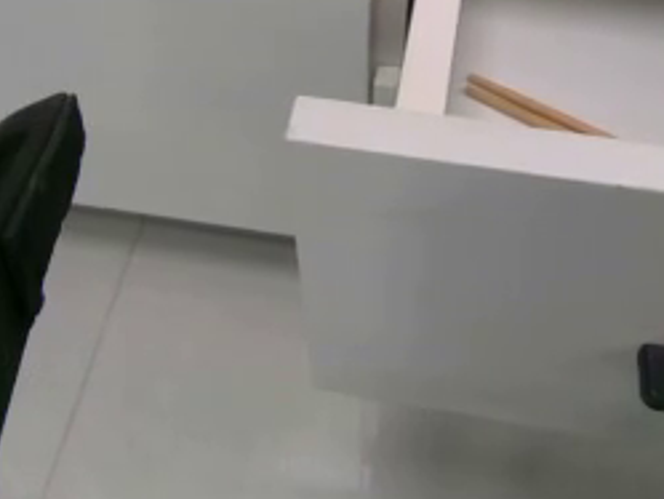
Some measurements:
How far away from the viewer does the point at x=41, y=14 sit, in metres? 0.516 metres
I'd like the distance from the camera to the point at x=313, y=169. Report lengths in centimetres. 24.3 centimetres
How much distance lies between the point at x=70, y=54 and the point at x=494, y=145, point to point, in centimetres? 38.8 centimetres
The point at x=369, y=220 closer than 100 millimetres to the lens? no
